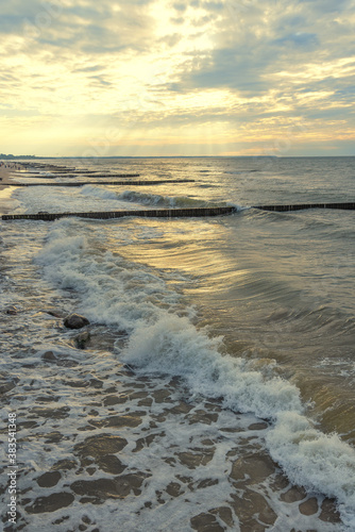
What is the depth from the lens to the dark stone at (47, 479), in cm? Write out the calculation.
Edge pixels: (36, 481), (61, 477)
Real size across the line of sight ~ 24.8 cm
Apparent size = sqrt((61 - 36)**2 + (481 - 477)**2) = 25 px
Focal length ~ 380 px
Depth = focal length * real size / apparent size = 380 * 24.8 / 25 = 377.0 cm
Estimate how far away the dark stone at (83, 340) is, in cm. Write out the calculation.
Edge pixels: (82, 332), (82, 349)
Real size across the line of sight ~ 31.3 cm
Apparent size = 349 - 332 = 17 px
Depth = focal length * real size / apparent size = 380 * 31.3 / 17 = 699.6 cm
